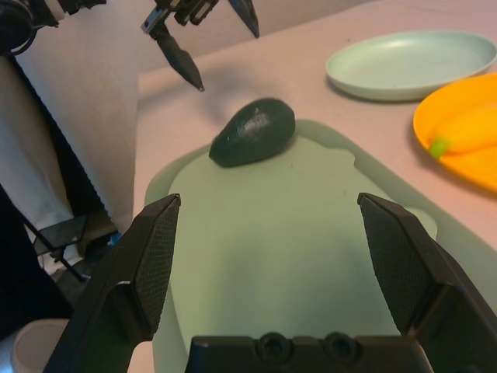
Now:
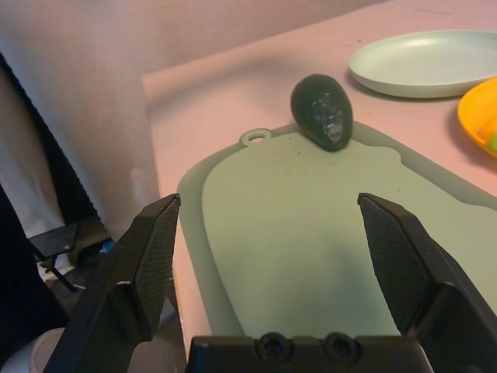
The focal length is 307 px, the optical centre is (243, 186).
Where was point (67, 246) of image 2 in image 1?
[75, 238]
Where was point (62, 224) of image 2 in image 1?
[71, 216]
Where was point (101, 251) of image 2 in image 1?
[108, 243]
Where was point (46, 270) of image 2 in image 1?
[55, 260]
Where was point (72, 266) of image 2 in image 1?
[81, 257]
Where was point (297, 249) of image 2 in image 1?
[240, 246]
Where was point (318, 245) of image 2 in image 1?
[259, 242]
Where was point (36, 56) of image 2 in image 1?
[43, 56]
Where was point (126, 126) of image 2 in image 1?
[130, 122]
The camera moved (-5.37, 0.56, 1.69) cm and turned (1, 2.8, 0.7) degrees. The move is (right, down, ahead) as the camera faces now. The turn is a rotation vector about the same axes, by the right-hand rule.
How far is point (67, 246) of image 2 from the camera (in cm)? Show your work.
Same point in image 1: (75, 238)
Lens distortion: small
Corrected for the turn = (75, 238) rotated by (-1, -2.8, -0.7) degrees = (55, 247)
Parallax in x = 55 - 67 = -12 px
Pixels from centre = 55 - 243 = -188 px
Depth = (focal length * move right - pixels from centre * move ahead) / parallax = (307 * (-5.37) - (-188) * 1.69) / (-12) = (-1648.59 - (-317.72)) / (-12) = -1330.87 / (-12) = 110.9 cm
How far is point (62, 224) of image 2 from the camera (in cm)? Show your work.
Same point in image 1: (71, 216)
Lens distortion: small
Corrected for the turn = (71, 216) rotated by (-1, -2.8, -0.7) degrees = (51, 225)
Parallax in x = 51 - 62 = -11 px
Pixels from centre = 51 - 243 = -192 px
Depth = (focal length * move right - pixels from centre * move ahead) / parallax = (307 * (-5.37) - (-192) * 1.69) / (-11) = (-1648.59 - (-324.48)) / (-11) = -1324.11 / (-11) = 120.4 cm
